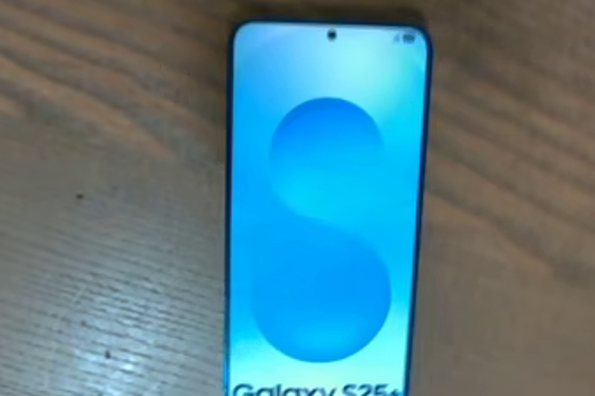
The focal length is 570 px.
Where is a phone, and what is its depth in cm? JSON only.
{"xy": [329, 77], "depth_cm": 20.9}
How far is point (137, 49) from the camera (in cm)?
21.2
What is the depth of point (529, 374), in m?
0.245
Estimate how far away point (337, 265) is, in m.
0.222
